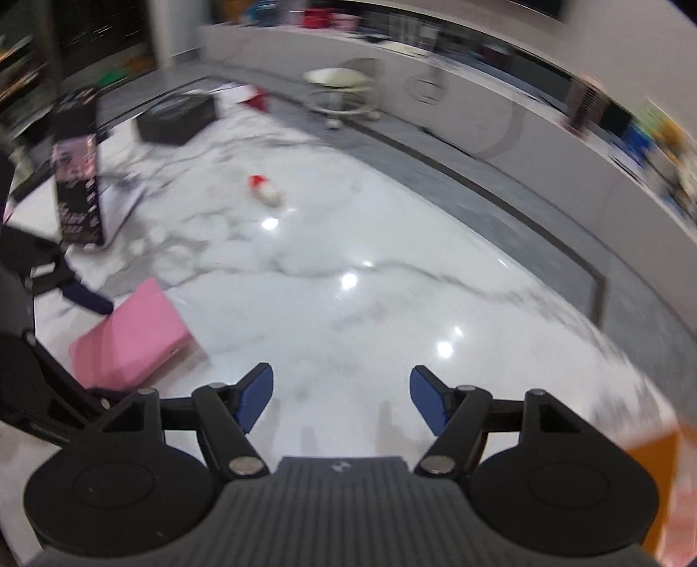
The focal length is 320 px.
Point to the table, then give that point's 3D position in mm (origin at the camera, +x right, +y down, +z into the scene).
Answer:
(265, 189), at (-80, -108, 322)

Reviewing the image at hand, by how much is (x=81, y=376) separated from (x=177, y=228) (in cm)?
17.9

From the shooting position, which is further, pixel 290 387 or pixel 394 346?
pixel 394 346

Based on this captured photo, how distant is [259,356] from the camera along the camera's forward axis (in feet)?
0.772

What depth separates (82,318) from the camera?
0.773ft

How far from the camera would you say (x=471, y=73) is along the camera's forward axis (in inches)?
41.24

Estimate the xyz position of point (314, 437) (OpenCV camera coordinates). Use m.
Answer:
(-0.019, 0.097, 0.206)

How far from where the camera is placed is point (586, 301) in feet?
2.673

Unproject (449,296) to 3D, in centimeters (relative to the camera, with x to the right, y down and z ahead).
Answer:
(9.4, 0.3, 28.0)

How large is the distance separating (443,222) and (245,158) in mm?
255

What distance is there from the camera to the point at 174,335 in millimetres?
207

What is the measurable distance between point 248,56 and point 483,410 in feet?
7.351

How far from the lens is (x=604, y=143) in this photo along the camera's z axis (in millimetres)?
892

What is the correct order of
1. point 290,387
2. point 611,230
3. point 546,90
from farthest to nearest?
point 546,90
point 611,230
point 290,387

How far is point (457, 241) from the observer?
1.048 ft

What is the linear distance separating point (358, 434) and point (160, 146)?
0.463 m

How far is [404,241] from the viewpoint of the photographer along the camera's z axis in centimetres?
31.3

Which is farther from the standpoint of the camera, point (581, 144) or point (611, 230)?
point (611, 230)
